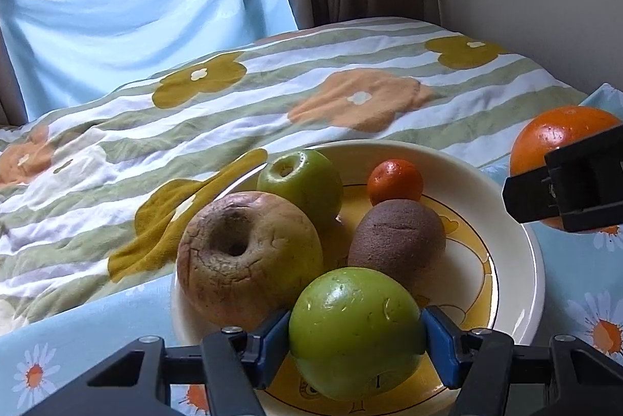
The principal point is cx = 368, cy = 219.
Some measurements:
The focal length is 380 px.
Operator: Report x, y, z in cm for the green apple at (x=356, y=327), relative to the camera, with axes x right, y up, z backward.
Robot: (0.0, -3.2, -12.0)
